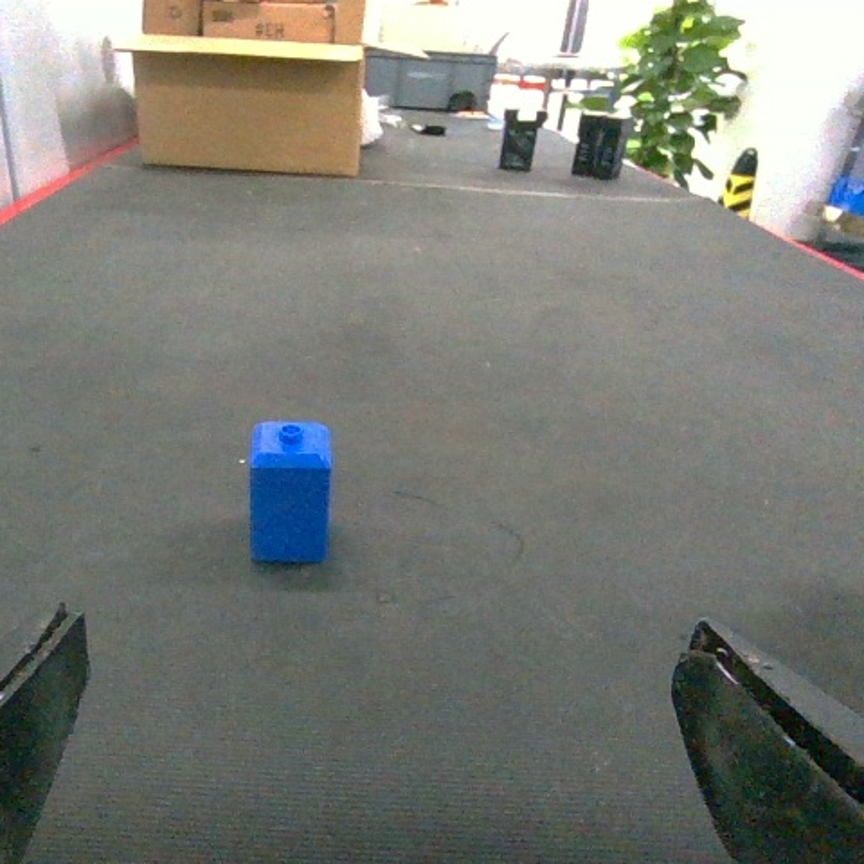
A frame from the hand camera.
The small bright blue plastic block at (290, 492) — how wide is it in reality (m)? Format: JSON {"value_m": 0.045}
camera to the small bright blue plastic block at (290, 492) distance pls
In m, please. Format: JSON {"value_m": 0.404}
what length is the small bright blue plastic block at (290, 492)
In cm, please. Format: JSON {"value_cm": 8.3}
